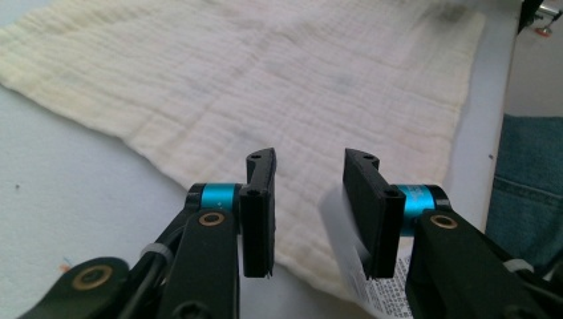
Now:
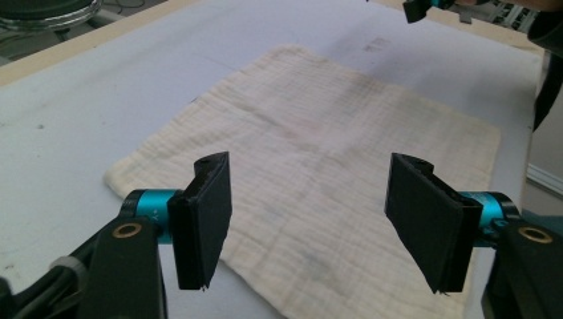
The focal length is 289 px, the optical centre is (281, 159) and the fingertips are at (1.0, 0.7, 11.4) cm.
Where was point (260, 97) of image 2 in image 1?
out of view
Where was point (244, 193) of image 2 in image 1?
[162, 69]
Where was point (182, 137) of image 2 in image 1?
[83, 10]
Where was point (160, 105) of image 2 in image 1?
out of view
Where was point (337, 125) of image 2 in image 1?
[291, 7]
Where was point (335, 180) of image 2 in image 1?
[283, 56]
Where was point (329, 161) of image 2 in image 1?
[277, 37]
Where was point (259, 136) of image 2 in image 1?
[190, 14]
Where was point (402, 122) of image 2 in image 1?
[370, 7]
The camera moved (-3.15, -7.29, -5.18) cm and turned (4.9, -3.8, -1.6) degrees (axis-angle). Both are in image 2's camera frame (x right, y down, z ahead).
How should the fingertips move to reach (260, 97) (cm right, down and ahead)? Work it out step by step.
In image 1: out of view, so can't triangulate
Depth ≈ 33.0 cm
Right of the camera = (x - centre x) · depth / focal length = (260 - 281) · 33.0 / 289 = -2.4 cm
Down from the camera = (y - centre y) · depth / focal length = (97 - 159) · 33.0 / 289 = -7.1 cm
From the fingertips = (right, down, depth) - fingertips = (-2.4, -7.1, 33.0) - (1.0, 0.7, 11.4) = (-3.4, -7.8, 21.6) cm
Between the fingers? no
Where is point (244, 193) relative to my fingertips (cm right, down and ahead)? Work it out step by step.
In image 1: (162, 69)
Lens distortion: small
Corrected for the turn = (162, 69) rotated by (-4.9, 3.8, 1.6) degrees = (188, 94)
Disparity in y = 94 - 193 = -99 px
Pixels from centre = 94 - 159 = -65 px
Depth = (focal length · move down - pixels from centre · move ahead) / disparity = (289 · (-7.29) - (-65) · (-5.18)) / (-99) = (-2106.81 - 336.7) / (-99) = -2443.51 / (-99) = 24.7 cm
Right of the camera = (x - centre x) · depth / focal length = (244 - 281) · 24.7 / 289 = -3.2 cm
Down from the camera = (y - centre y) · depth / focal length = (193 - 159) · 24.7 / 289 = 2.9 cm
From the fingertips = (right, down, depth) - fingertips = (-3.2, 2.9, 24.7) - (1.0, 0.7, 11.4) = (-4.2, 2.2, 13.3) cm
Between the fingers? no
